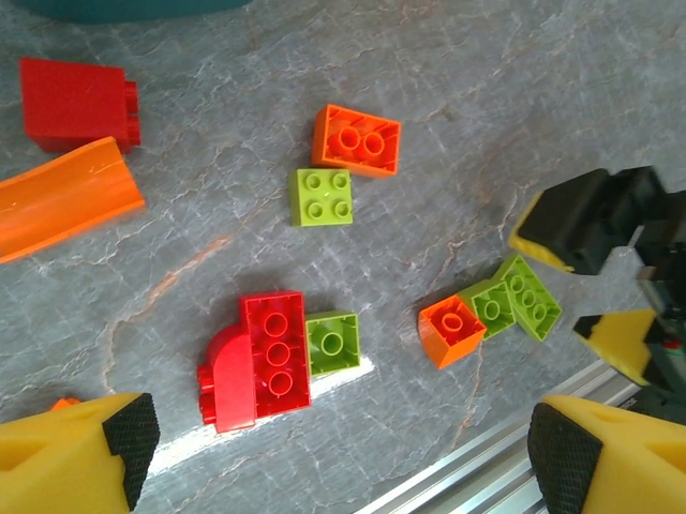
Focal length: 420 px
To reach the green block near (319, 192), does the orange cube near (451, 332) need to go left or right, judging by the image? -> left
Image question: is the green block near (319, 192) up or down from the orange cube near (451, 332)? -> up
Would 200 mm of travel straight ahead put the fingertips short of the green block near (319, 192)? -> Nope
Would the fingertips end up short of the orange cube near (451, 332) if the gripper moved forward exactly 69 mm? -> Yep
